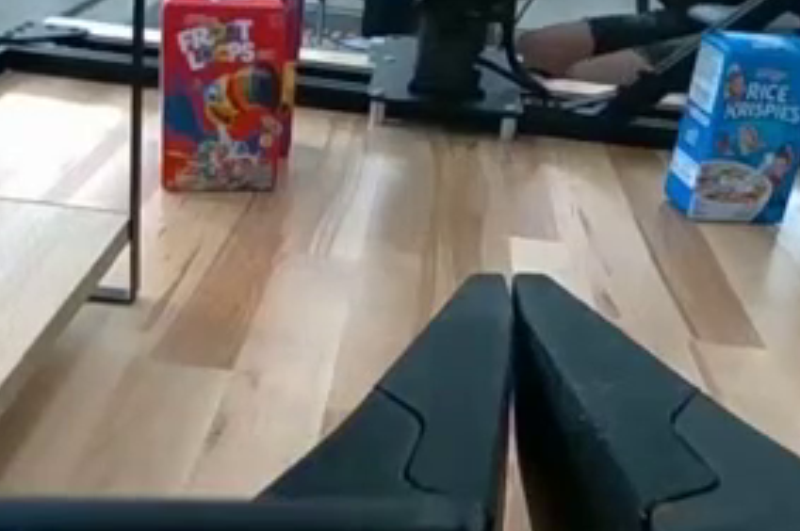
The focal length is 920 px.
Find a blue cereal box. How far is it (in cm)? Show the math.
Pixel: (759, 72)
Edges: (722, 219), (768, 35)
Size in the image = √((768 - 722)² + (219 - 35)²) = 190 px
True size ≈ 12.8 cm
Distance from the camera = focal length · true size / size in the image = 920 · 12.8 / 190 = 62.0 cm
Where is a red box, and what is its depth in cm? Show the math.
Pixel: (224, 24)
Edges: (162, 87), (292, 87)
Size in the image = 292 - 162 = 130 px
True size ≈ 7.8 cm
Distance from the camera = focal length · true size / size in the image = 920 · 7.8 / 130 = 55.2 cm
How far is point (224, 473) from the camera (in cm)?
34.8
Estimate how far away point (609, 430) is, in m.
0.068
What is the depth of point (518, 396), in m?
0.088
